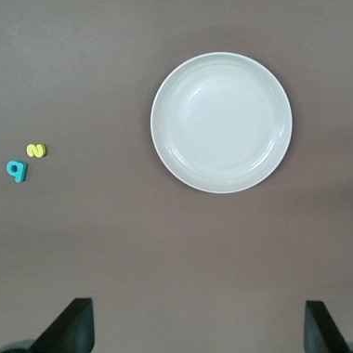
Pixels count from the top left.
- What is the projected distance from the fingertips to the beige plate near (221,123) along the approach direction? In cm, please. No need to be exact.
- 37 cm.
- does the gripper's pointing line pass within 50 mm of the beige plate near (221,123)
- No.
